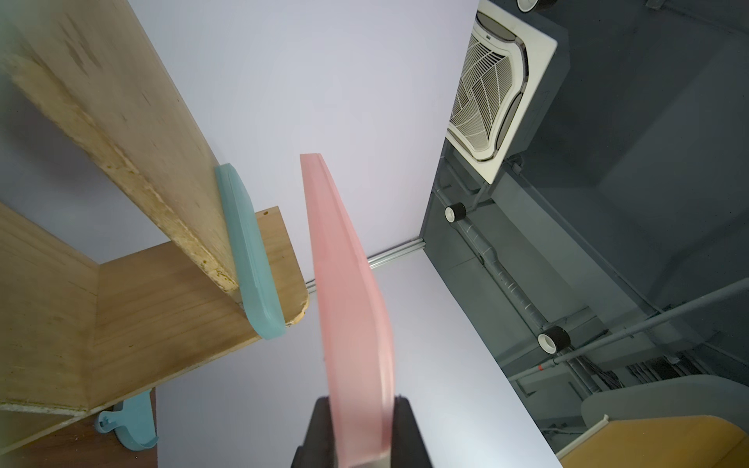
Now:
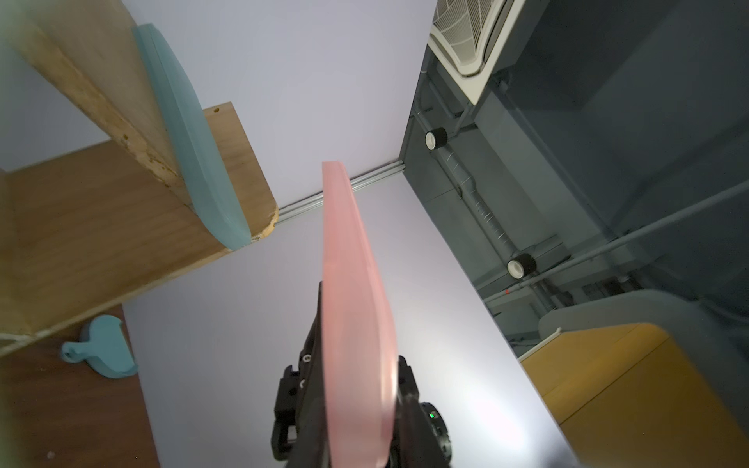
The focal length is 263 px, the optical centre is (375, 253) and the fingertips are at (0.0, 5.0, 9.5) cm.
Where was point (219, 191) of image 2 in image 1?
[265, 293]
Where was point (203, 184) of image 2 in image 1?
[253, 289]
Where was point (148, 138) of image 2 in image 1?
[219, 259]
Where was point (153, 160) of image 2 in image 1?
[219, 274]
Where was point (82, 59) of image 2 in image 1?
[188, 215]
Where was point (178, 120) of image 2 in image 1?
[240, 238]
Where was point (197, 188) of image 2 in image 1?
[249, 291]
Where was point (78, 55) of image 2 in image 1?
[186, 214]
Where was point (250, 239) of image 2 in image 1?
[284, 328]
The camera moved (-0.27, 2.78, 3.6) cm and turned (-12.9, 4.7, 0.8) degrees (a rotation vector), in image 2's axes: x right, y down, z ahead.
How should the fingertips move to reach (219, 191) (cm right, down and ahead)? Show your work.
Match in image 1: (265, 293)
Lens distortion: small, but non-square pixels can throw off triangulation
Estimated depth ≈ 21.0 cm
Right of the camera ≈ -12.4 cm
Down from the camera ≈ -4.7 cm
Offset = (right, down, depth) − fingertips = (-12.4, -4.7, 21.0) − (0.0, 5.0, 9.5) = (-12.4, -9.7, 11.5) cm
Between the fingers? no
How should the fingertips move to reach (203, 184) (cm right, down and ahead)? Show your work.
Match in image 1: (253, 289)
Lens distortion: small, but non-square pixels can throw off triangulation
Estimated depth ≈ 20.2 cm
Right of the camera ≈ -13.2 cm
Down from the camera ≈ -5.0 cm
Offset = (right, down, depth) − fingertips = (-13.2, -5.0, 20.2) − (0.0, 5.0, 9.5) = (-13.2, -10.0, 10.7) cm
Between the fingers? no
